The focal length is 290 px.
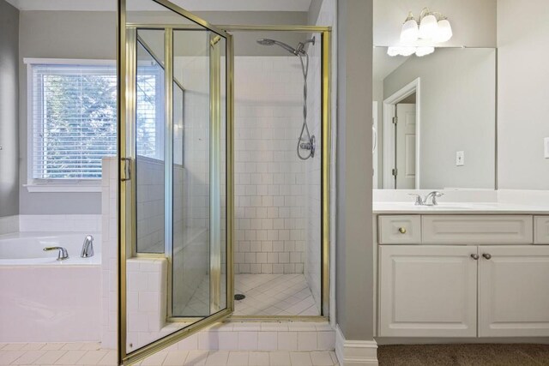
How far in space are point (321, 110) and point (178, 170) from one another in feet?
3.12

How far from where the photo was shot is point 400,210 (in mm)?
1666

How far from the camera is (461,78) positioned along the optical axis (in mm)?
2219

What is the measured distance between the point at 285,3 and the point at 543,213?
257cm

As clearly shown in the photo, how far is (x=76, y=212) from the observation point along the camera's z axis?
2691 mm

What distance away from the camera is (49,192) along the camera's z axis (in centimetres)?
267

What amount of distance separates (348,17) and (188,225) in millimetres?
1455

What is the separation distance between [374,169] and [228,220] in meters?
1.17

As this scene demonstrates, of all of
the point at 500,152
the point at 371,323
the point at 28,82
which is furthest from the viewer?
the point at 28,82

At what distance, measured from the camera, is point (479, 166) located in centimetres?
221

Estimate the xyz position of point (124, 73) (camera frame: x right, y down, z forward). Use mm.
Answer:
(-688, -505, 1330)

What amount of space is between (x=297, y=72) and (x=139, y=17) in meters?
1.62

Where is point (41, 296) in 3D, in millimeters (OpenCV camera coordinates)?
(-1403, 682, 1742)

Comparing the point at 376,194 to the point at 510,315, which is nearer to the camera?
the point at 510,315

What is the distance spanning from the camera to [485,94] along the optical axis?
221cm

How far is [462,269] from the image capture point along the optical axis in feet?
5.44

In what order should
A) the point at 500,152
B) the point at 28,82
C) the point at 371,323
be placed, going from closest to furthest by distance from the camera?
the point at 371,323 → the point at 500,152 → the point at 28,82

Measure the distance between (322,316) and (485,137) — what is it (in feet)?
5.93

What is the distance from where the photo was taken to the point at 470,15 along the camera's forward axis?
221 cm

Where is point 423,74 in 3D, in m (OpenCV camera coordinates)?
(1.13, -0.83, 2.20)

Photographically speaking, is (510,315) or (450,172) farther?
(450,172)

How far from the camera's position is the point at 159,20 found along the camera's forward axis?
1.57m

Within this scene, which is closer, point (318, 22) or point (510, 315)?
point (510, 315)
